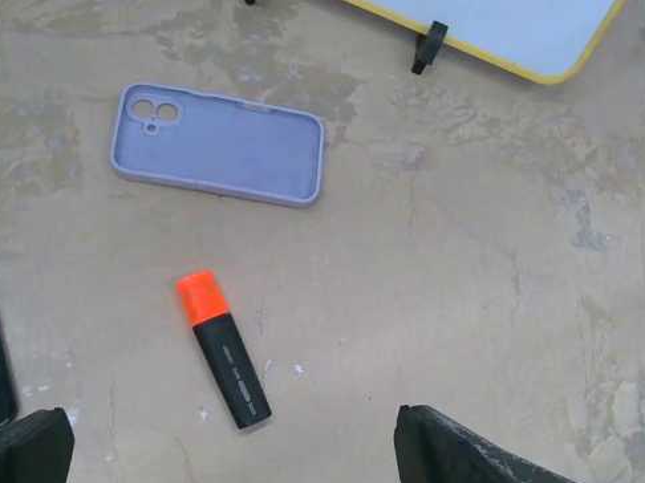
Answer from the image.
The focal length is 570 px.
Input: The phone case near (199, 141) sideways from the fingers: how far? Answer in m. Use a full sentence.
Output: Centering the tool tip on the phone case near (199, 141) calls for a sideways translation of 0.040 meters left.
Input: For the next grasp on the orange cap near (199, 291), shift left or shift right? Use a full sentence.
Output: Relative to the end effector, the orange cap near (199, 291) falls on the left.
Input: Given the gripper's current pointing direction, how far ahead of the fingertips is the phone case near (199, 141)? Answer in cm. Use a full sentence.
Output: The axial distance from the jaws to the phone case near (199, 141) is 29.8 centimeters.
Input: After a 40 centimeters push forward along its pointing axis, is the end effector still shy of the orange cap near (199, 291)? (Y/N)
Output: N
